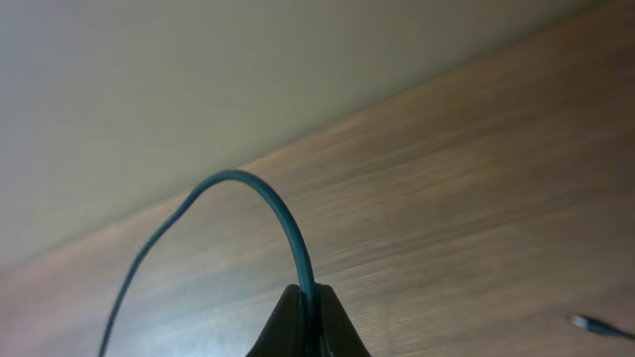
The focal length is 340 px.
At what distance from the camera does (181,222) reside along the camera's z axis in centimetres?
56.3

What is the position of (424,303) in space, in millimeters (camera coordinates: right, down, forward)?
(110, 129, 347)

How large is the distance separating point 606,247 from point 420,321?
0.183 meters

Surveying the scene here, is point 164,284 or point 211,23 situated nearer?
point 211,23

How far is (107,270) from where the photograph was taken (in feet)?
1.880

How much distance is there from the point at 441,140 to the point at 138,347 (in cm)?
50.1

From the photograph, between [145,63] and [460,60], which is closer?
[145,63]

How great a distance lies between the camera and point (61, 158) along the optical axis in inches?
20.33

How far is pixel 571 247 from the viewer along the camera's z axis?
0.323 m

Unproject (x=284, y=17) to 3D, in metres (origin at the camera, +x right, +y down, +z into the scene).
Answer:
(-0.041, -0.201, 0.416)

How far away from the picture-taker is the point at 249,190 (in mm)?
537

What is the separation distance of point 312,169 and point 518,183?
0.872ft

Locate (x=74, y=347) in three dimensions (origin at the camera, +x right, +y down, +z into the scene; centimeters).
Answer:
(-37.6, 26.0, 50.7)

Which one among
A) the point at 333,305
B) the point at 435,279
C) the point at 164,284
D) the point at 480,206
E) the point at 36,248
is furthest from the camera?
the point at 36,248

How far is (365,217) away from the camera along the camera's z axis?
16.84 inches

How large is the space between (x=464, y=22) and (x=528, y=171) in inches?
8.98

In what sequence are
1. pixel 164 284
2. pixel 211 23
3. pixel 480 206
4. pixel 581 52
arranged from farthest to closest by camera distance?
pixel 164 284 > pixel 581 52 > pixel 211 23 > pixel 480 206

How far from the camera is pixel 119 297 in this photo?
52.6 cm

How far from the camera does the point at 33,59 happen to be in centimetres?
39.5

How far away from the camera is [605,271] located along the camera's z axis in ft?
0.995

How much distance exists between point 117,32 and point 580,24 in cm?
59.6

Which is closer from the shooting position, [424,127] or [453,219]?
[453,219]

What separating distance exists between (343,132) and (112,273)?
17.98 inches
